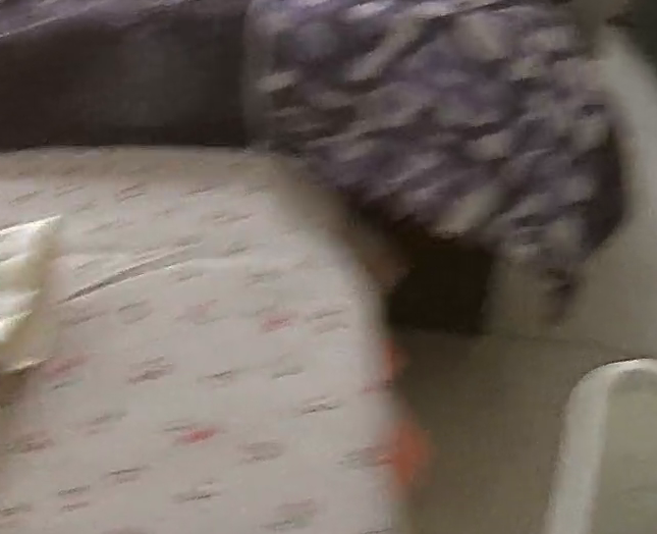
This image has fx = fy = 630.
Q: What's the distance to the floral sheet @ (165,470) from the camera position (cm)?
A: Looks like 24.5 cm.
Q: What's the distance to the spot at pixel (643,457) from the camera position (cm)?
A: Looks like 31.4 cm.
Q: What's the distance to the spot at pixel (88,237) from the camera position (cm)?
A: Looks like 36.1 cm.
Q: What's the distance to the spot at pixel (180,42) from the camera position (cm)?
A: Looks like 45.1 cm.
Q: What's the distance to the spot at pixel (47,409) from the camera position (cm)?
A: Looks like 27.0 cm.
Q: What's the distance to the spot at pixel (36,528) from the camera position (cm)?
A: Looks like 22.3 cm.
